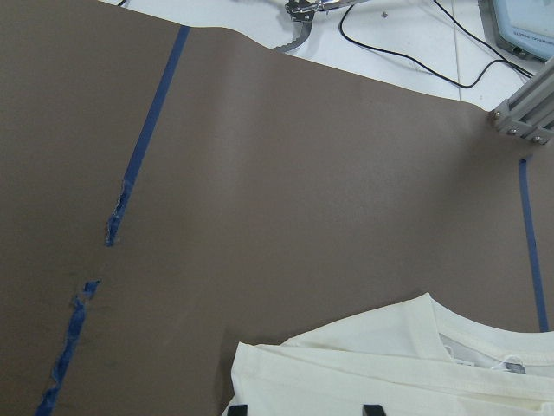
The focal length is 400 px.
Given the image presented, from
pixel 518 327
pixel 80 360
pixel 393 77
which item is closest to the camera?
pixel 80 360

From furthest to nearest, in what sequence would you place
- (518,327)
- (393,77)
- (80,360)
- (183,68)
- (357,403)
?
(393,77), (183,68), (518,327), (357,403), (80,360)

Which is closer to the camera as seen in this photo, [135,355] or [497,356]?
[135,355]

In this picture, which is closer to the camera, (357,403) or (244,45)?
(357,403)

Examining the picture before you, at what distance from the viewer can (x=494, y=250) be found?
40.1cm

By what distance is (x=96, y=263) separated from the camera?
31.2 centimetres

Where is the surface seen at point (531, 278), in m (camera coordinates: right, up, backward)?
(0.250, -0.067, -0.396)

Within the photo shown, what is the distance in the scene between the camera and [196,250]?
334mm

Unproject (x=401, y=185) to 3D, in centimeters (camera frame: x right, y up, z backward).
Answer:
(12.6, 2.6, -41.0)

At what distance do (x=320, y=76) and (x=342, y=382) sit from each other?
0.314 metres

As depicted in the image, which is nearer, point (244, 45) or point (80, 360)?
point (80, 360)

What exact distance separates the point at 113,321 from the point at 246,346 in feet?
0.326

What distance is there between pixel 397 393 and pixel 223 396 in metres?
0.137

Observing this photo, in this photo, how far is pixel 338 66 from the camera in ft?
2.015

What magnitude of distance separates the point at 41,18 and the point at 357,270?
394 millimetres

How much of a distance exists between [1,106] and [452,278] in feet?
1.423

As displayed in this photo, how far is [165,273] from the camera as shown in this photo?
32.0 centimetres

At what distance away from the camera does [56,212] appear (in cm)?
32.1

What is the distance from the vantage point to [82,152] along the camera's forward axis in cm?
34.8

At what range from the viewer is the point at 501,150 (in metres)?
0.462

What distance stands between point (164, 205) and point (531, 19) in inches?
30.79

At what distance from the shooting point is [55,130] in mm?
351

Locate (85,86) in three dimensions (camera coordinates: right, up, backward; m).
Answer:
(-0.180, 0.116, -0.377)
